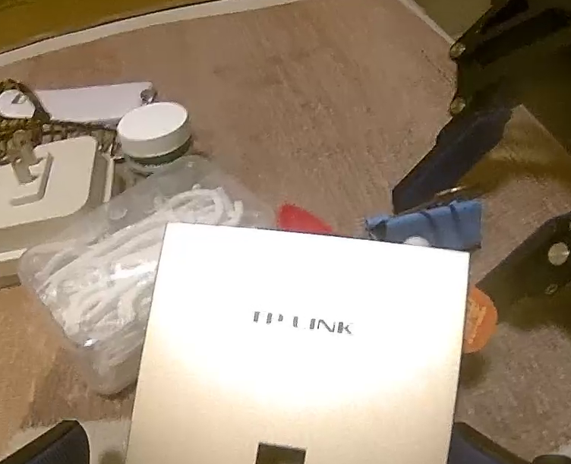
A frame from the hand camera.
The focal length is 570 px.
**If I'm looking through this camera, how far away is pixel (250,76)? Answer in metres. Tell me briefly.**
0.32 m.

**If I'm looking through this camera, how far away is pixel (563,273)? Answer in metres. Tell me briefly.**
0.16 m.

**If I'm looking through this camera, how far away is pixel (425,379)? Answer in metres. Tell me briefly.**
0.14 m.

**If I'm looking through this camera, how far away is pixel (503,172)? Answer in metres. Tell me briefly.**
0.24 m.

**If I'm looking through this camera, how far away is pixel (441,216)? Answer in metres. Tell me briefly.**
0.20 m.

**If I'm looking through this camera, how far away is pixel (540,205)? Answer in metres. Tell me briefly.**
0.22 m.

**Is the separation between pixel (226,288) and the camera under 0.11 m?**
No

